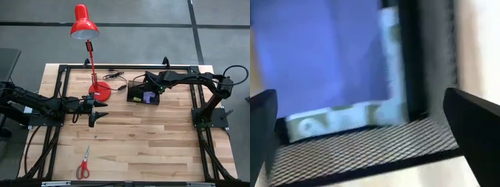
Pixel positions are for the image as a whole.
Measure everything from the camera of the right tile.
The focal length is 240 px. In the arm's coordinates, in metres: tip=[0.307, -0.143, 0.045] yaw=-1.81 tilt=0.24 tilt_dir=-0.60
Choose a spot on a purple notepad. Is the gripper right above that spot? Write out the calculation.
Purple notepad: pixel (318, 42)
Spot straight below the gripper: (351, 77)
Gap right in the picture ≈ -0.021 m
Gap up in the picture ≈ 0.023 m
Picture right, in the arm's axes = (cos(yaw), sin(yaw)) = (cos(-1.81), sin(-1.81)) = (-0.237, -0.972)
Picture up, in the arm's axes = (-sin(yaw), cos(yaw)) = (0.972, -0.237)
Move = gap right · picture right + gap up · picture up = -0.021 · (-0.237, -0.972) + 0.023 · (0.972, -0.237) = (0.027, 0.015) m
Target = tip + move = (0.307, -0.143) + (0.027, 0.015) = (0.334, -0.128) m
Length of the move = √(0.027² + 0.015²) = 0.031 m
Lined up (within 0.02 m)? 0.031 ≥ 0.02, so no
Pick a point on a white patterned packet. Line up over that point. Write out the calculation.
White patterned packet: pixel (344, 118)
Spot straight below the gripper: (351, 77)
Gap right in the picture ≈ -0.004 m
Gap up in the picture ≈ -0.032 m
Picture right, in the arm's axes = (cos(yaw), sin(yaw)) = (cos(-1.81), sin(-1.81)) = (-0.237, -0.972)
Picture up, in the arm's axes = (-sin(yaw), cos(yaw)) = (0.972, -0.237)
Move = gap right · picture right + gap up · picture up = -0.004 · (-0.237, -0.972) + (-0.032) · (0.972, -0.237) = (-0.030, 0.011) m
Target = tip + move = (0.307, -0.143) + (-0.030, 0.011) = (0.277, -0.132) m
Length of the move = √((-0.030)² + 0.011²) = 0.032 m
Lined up to begin with (within 0.02 m)? 0.032 ≥ 0.02, so no
